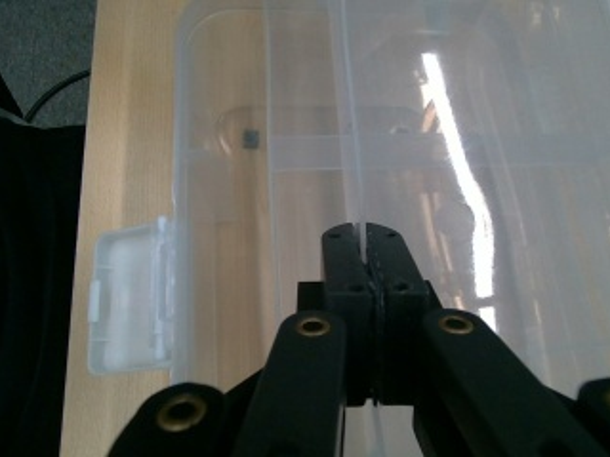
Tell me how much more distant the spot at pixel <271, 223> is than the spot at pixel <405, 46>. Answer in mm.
About 64 mm.
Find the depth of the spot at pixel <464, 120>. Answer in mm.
About 223 mm.
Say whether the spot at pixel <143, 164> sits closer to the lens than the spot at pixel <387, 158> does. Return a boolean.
False
